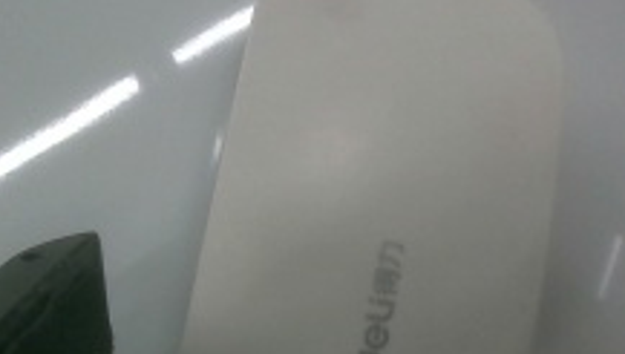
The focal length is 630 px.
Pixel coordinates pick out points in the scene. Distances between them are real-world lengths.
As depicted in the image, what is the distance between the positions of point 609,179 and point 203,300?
0.101m

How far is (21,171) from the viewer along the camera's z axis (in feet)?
0.402

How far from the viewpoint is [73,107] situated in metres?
0.125

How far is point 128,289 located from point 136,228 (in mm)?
12

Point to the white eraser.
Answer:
(378,277)

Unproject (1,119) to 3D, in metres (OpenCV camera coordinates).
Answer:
(-0.061, -0.011, 0.123)

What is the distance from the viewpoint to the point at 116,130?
0.416 feet

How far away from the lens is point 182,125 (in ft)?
0.426

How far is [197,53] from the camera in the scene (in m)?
0.132

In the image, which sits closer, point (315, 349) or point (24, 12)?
point (315, 349)

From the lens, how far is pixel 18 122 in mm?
123

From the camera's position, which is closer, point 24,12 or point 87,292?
point 87,292

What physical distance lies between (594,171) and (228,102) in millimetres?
87

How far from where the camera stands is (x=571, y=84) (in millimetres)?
149

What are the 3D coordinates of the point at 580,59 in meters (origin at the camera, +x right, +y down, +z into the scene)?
(0.063, -0.028, 0.150)

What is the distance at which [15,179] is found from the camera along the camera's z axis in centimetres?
12.2

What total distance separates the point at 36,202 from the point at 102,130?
0.019m

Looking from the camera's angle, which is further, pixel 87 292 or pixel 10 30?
pixel 10 30
